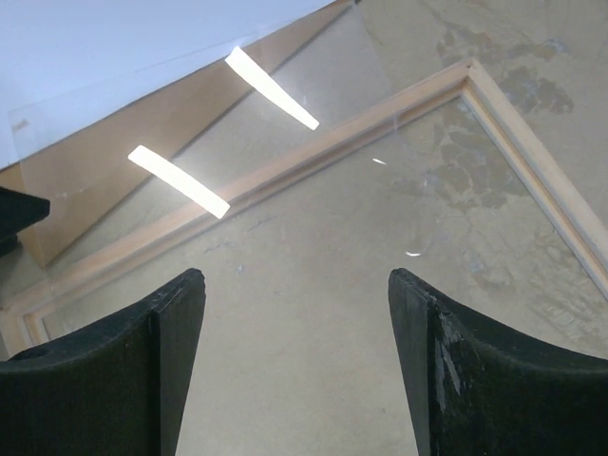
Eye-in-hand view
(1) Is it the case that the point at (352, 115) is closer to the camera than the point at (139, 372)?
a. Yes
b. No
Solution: b
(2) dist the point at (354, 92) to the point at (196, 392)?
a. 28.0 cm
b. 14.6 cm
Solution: a
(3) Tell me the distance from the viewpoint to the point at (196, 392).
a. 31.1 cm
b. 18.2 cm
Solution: a
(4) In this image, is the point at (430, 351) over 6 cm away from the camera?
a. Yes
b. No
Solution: a
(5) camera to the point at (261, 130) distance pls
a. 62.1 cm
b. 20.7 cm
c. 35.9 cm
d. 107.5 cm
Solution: c
